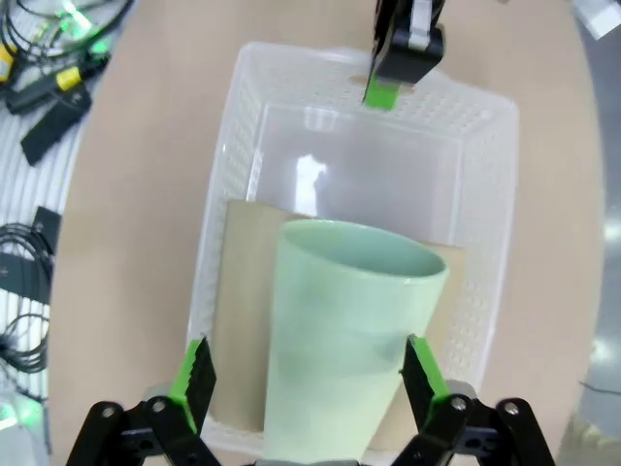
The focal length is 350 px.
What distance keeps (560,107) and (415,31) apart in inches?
12.68

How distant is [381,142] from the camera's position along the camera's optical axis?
1.040 feet

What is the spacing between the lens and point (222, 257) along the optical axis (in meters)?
0.225

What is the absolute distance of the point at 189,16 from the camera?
1.047 feet

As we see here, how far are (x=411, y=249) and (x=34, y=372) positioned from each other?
1.939ft

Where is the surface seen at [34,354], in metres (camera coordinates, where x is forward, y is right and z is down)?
(0.411, -0.437, 0.175)

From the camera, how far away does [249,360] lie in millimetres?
223

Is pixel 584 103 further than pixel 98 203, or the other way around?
pixel 584 103

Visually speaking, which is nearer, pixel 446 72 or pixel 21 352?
pixel 446 72

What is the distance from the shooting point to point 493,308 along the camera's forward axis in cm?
22.3

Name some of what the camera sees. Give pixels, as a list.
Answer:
- mint cup (344,331)

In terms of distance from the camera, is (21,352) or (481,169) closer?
(481,169)

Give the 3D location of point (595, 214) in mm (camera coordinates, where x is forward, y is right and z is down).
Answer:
(324, 344, -36)

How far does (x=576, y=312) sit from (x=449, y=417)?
0.350m

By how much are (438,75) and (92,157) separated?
32.7 centimetres

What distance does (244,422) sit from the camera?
9.11 inches

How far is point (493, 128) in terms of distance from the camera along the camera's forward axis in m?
0.249

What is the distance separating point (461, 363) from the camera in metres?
0.245
